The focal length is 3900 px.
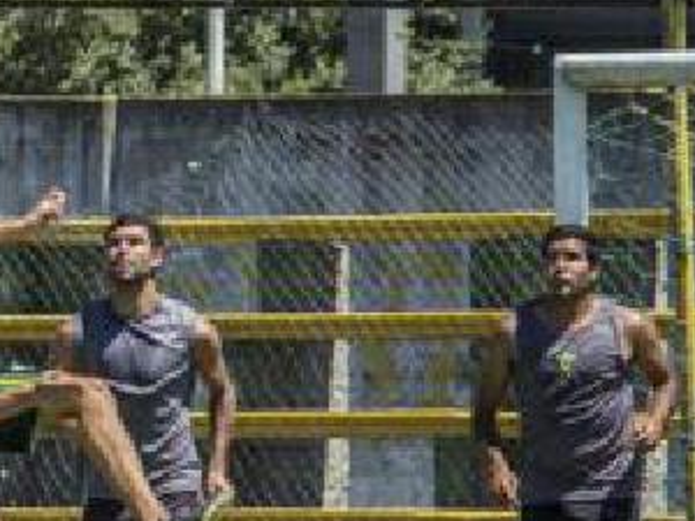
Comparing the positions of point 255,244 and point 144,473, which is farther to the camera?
point 255,244

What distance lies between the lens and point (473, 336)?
16.7 m

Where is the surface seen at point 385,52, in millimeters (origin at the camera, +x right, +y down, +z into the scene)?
(201, -1096, 20531)

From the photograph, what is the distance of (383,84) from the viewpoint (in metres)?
20.5

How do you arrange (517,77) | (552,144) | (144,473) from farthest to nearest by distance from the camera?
1. (517,77)
2. (552,144)
3. (144,473)

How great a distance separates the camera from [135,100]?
1797cm

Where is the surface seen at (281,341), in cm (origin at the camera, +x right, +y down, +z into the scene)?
(-30, 37, 1764)

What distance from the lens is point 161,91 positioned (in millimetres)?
29340

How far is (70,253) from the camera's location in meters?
18.0

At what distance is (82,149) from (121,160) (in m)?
0.20

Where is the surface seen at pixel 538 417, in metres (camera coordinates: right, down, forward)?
(0.70, 0.58, 14.32)

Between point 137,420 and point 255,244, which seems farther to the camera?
point 255,244

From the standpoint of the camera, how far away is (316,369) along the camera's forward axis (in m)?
17.7

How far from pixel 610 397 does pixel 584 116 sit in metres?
1.68

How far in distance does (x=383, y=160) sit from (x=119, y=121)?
125 centimetres

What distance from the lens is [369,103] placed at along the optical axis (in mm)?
17726

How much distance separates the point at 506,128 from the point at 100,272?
2.00 meters

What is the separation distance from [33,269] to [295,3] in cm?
192

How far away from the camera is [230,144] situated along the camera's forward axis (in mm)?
17841

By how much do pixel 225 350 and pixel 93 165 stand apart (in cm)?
106

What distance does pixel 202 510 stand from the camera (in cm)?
1391

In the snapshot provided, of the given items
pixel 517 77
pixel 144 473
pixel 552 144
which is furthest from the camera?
pixel 517 77
